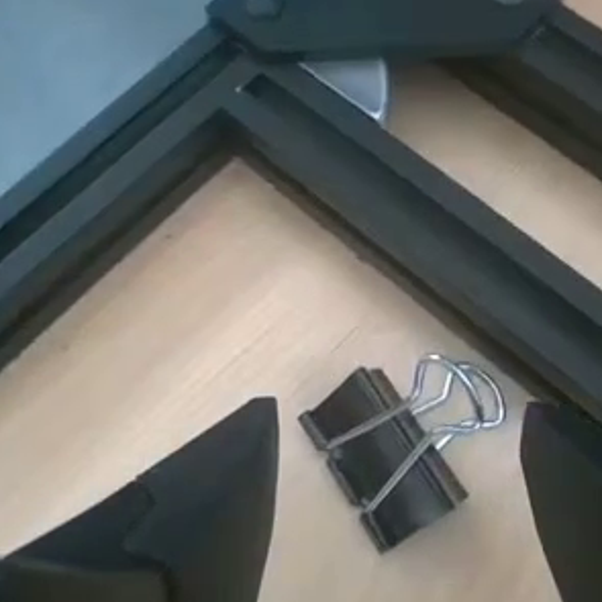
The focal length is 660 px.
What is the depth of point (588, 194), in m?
0.157
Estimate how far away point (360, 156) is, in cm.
14.2
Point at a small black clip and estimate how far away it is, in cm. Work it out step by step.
Location: (398, 482)
Edges: (339, 480), (494, 382)
Span in pixels = √((494 − 339)² + (480 − 382)²) = 183 px
True span ≈ 3.8 cm
Depth = focal length × true span ÷ span in pixels = 660 × 3.8 ÷ 183 = 13.7 cm
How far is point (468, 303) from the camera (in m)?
0.131
